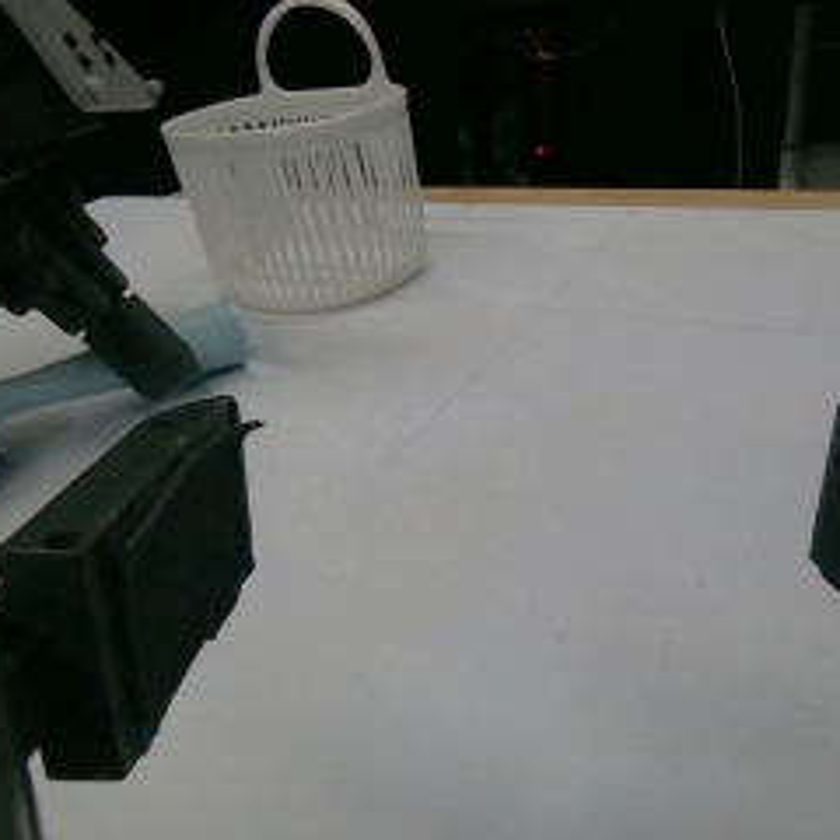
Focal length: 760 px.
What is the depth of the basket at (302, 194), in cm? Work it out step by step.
Actual span ≈ 11.6 cm
Edge pixels: (189, 199), (407, 122)
Apparent span = √((407 − 189)² + (199 − 122)²) = 231 px
Depth = focal length × actual span ÷ apparent span = 760 × 11.6 ÷ 231 = 38.2 cm
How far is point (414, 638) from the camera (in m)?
0.199
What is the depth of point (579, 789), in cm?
15.8
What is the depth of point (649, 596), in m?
0.200
